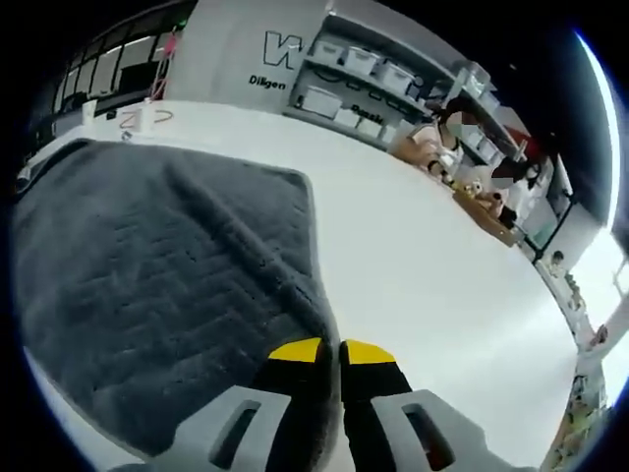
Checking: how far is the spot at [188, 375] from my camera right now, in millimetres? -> 72 millimeters.
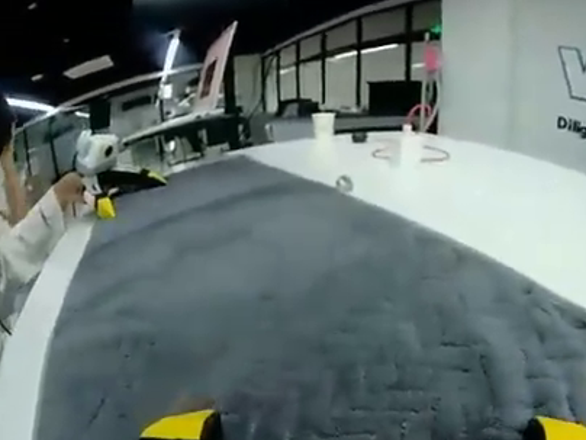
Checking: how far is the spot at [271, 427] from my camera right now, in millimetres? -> 101 millimeters.
